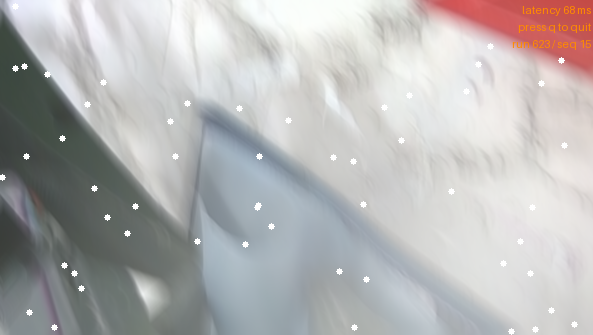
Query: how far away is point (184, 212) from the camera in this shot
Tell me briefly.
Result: Somewhere near 22 cm.
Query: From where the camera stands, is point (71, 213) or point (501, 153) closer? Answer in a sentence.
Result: That's point (501, 153).
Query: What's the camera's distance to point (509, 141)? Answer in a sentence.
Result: I'd say 10 cm.
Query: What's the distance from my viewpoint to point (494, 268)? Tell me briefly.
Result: Around 11 cm.
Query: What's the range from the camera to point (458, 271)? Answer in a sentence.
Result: I'd say 12 cm.
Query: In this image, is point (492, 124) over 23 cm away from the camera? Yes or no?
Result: No
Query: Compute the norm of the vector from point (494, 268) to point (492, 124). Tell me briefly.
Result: Estimated: 3 cm.
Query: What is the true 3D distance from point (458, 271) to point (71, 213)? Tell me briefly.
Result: About 11 cm.
